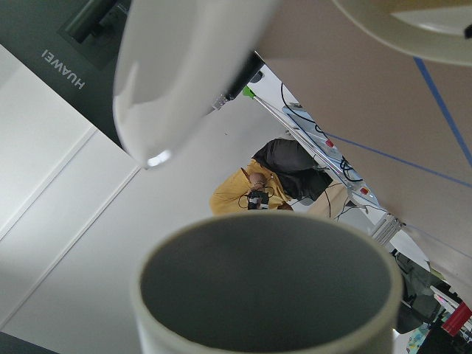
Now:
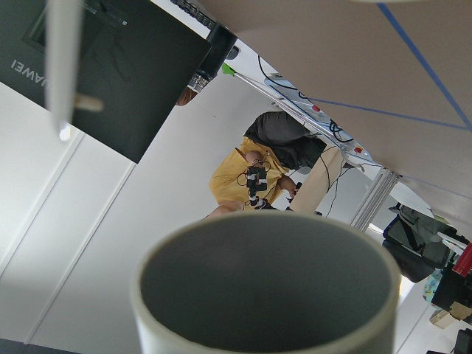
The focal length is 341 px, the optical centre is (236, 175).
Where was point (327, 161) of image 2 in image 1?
[330, 196]
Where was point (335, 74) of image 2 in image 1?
[357, 115]
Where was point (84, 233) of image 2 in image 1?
[77, 227]
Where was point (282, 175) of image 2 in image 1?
[283, 202]
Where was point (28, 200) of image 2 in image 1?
[28, 186]
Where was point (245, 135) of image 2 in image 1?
[254, 157]
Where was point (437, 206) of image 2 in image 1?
[436, 260]
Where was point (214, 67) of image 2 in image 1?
[237, 88]
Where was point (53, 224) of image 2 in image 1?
[48, 213]
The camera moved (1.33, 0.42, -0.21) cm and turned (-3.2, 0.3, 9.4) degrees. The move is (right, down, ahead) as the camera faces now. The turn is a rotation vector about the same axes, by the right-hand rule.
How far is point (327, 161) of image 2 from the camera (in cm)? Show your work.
Match in image 1: (330, 196)
Lens distortion: small
Without the rotation = (330, 196) rotated by (3.2, -0.3, -9.4) degrees = (329, 162)
Parallax in x = 329 - 327 = 2 px, too small to triangulate
Estimated depth: about 178.3 cm
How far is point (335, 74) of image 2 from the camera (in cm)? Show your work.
Match in image 1: (357, 115)
Lens distortion: small
Without the rotation = (357, 115) rotated by (3.2, -0.3, -9.4) degrees = (343, 76)
Parallax in x = 343 - 335 = 8 px, too small to triangulate
Estimated depth: about 61.2 cm
